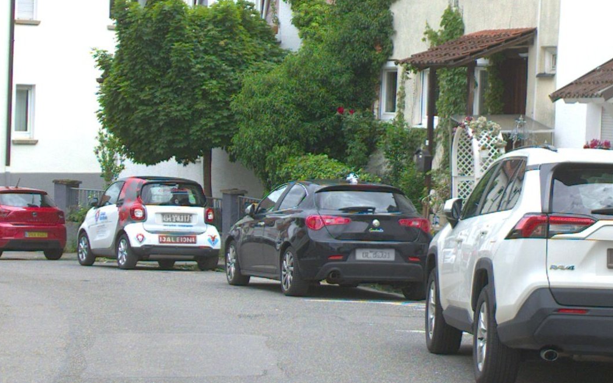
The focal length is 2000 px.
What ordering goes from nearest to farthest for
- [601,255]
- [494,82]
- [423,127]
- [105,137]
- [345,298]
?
[601,255] → [345,298] → [494,82] → [423,127] → [105,137]

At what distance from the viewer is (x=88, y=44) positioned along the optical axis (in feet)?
159

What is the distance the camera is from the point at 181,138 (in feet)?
125

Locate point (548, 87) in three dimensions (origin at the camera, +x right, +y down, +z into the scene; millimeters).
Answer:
(3609, -1537, 29849)

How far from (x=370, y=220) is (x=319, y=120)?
37.2ft

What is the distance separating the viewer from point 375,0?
1388 inches

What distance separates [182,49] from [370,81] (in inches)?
173

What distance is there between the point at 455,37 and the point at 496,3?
137 centimetres

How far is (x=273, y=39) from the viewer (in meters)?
38.7

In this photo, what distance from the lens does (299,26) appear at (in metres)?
40.1

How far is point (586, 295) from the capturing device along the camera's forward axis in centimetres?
1268

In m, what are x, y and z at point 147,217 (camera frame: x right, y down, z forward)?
(-2.59, 0.42, 32.40)

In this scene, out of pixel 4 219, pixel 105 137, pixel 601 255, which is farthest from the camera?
pixel 105 137

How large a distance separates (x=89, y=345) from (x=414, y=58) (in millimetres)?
18878

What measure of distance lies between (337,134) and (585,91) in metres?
9.93

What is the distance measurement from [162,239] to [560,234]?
65.5ft

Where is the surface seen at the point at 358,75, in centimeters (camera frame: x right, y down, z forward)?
(92, -201, 3490)

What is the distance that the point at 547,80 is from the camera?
2978 centimetres

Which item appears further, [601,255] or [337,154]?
[337,154]

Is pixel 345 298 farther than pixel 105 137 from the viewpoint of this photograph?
No

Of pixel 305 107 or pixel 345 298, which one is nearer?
pixel 345 298

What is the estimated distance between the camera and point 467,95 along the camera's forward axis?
32.1 meters

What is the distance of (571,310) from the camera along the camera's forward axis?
12.6m
